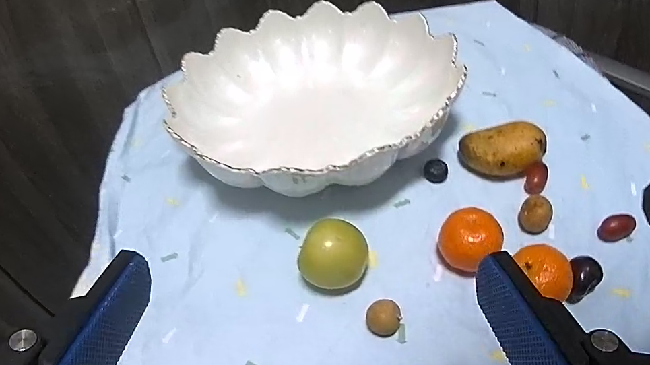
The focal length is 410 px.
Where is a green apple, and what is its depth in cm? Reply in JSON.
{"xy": [333, 255], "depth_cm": 24.9}
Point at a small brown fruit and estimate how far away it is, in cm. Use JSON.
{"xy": [384, 317], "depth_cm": 23.1}
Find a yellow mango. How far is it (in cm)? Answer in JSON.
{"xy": [502, 147], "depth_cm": 30.5}
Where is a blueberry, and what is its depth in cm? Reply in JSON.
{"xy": [436, 170], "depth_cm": 32.9}
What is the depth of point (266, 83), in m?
0.467
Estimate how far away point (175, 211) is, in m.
0.347
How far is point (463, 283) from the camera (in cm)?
25.4
